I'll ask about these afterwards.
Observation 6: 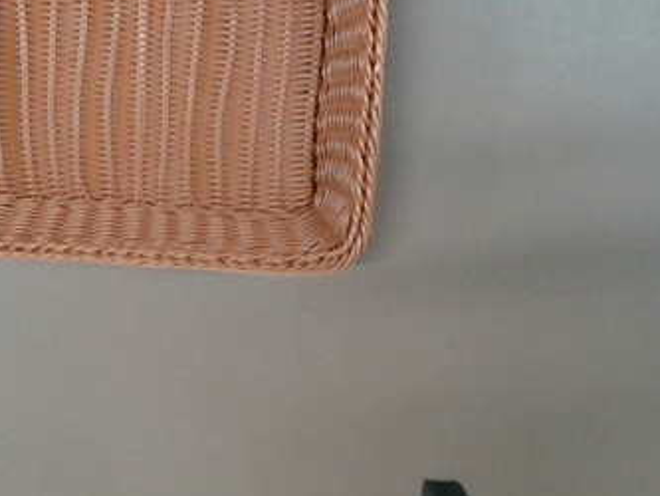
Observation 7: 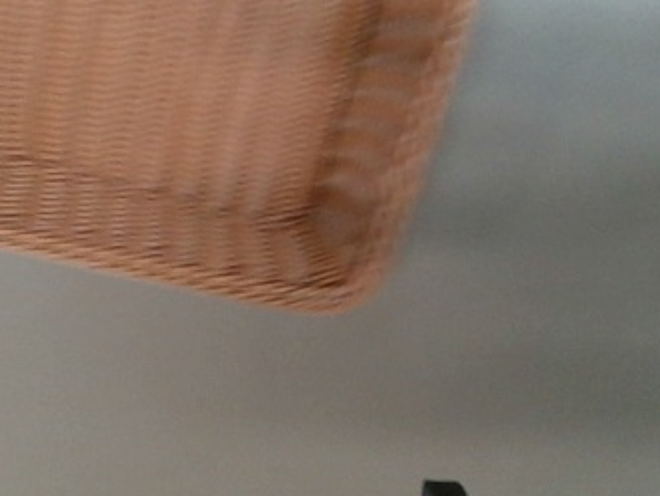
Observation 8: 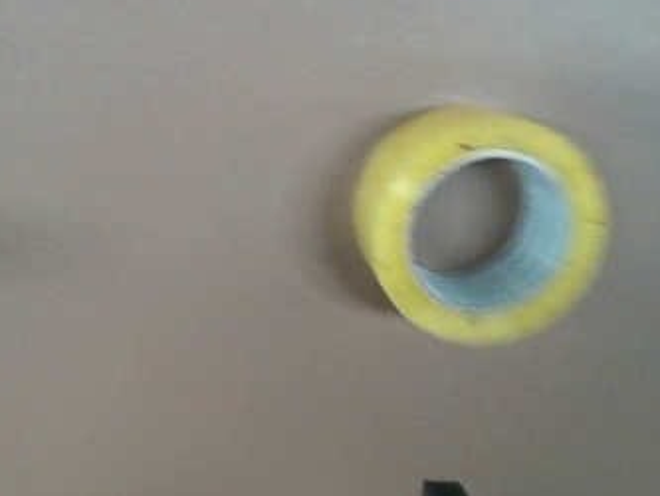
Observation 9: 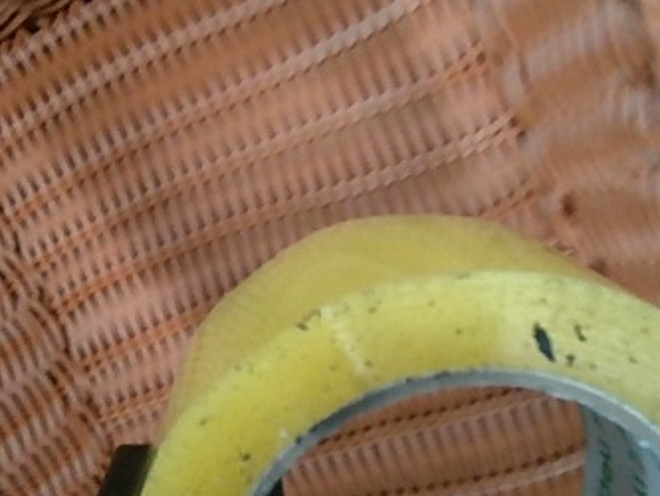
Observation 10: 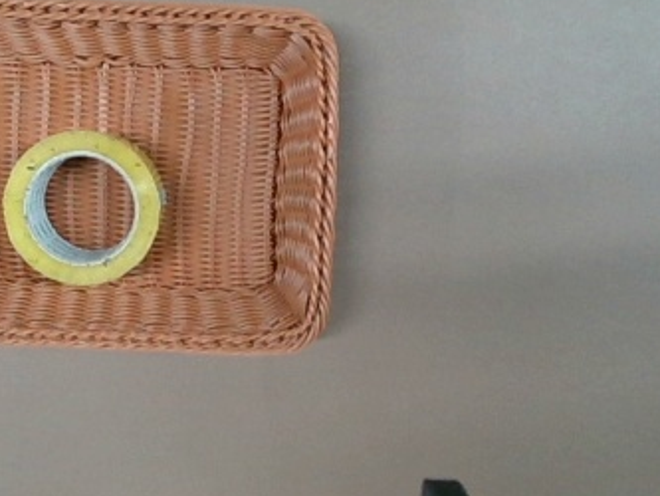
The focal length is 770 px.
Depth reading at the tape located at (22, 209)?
Somewhere near 0.537 m.
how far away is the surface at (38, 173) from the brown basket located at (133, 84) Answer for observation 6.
Around 0.103 m.
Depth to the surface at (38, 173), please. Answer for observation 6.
Depth: 0.578 m.
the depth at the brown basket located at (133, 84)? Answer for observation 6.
I'd estimate 0.572 m.
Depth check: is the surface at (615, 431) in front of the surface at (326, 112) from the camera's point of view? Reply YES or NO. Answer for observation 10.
NO
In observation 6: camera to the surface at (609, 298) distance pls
The camera is 0.654 m from the surface at (609, 298).
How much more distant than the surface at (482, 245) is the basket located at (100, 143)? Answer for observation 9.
Close to 0.129 m.
